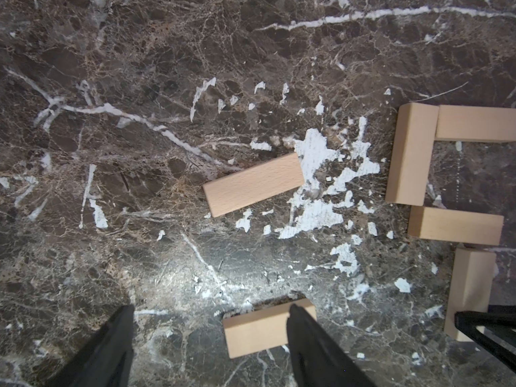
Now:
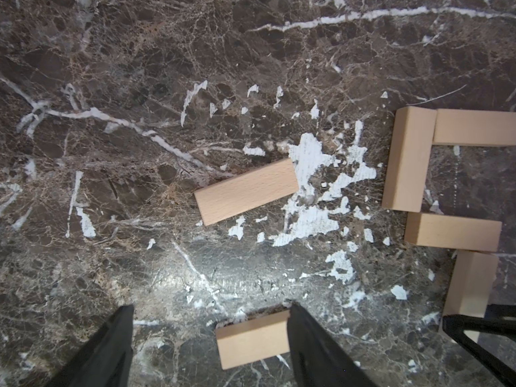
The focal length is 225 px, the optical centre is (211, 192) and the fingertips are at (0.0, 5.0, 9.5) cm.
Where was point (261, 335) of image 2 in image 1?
[267, 326]
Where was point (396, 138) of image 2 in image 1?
[399, 133]
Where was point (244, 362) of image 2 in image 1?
[250, 352]
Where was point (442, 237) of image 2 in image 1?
[445, 231]
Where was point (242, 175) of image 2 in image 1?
[249, 169]
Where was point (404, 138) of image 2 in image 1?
[407, 133]
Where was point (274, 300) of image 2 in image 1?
[279, 292]
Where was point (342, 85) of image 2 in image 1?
[346, 82]
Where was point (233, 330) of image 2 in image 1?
[239, 321]
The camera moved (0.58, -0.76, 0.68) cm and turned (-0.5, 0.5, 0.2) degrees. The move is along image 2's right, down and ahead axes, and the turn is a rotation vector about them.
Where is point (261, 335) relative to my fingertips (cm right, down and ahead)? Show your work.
Same point in image 1: (267, 326)
Lens distortion: small
Without the rotation = (267, 326) rotated by (0.5, -0.5, -0.2) degrees = (265, 323)
Disparity in y = 323 - 335 = -12 px
Pixels from centre = 323 - 192 = 131 px
Depth = (focal length * move down - pixels from centre * move ahead) / disparity = (225 * (-0.76) - 131 * 0.68) / (-12) = (-171 - 89.08) / (-12) = -260.08 / (-12) = 21.7 cm
Right of the camera: about 4.9 cm
Down from the camera: about 13.0 cm
From the fingertips = (right, down, depth) - fingertips = (4.9, 13.0, 21.7) - (0.0, 5.0, 9.5) = (4.9, 8.0, 12.2) cm
Would the fingertips close on that exact spot? no
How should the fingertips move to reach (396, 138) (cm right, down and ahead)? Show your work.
Same point in image 1: (399, 133)
Lens distortion: small
Without the rotation = (399, 133) rotated by (0.5, -0.5, -0.2) degrees = (396, 131)
Disparity in y = 131 - 138 = -7 px, too small to triangulate
Depth: about 21.3 cm
Right of the camera: about 17.6 cm
Down from the camera: about -4.8 cm
From the fingertips = (right, down, depth) - fingertips = (17.6, -4.8, 21.3) - (0.0, 5.0, 9.5) = (17.6, -9.8, 11.8) cm
Would the fingertips close on that exact spot? no
